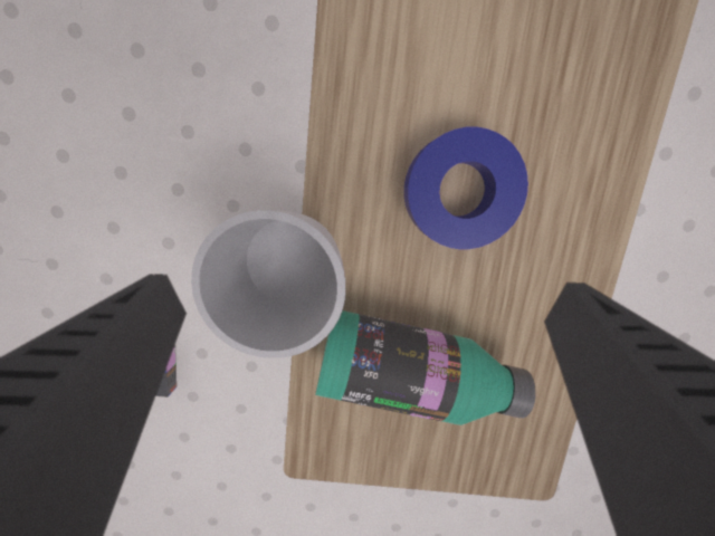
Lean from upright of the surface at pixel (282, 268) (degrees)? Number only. 90
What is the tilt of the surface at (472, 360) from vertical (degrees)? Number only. 35
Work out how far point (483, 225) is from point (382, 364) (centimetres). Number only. 9.8
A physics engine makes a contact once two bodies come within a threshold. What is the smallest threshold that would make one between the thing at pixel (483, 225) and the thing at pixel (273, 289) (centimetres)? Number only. 4.7
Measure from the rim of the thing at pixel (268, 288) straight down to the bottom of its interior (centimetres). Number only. 5.7
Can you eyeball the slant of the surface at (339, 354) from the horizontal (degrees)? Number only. 26
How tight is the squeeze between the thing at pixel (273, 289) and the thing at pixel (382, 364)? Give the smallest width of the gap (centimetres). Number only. 0.3
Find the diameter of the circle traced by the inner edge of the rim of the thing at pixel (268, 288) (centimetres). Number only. 6.6
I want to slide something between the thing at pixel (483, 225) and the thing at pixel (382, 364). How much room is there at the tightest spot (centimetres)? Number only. 5.2
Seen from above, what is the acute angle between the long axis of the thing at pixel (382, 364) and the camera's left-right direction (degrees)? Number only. 13
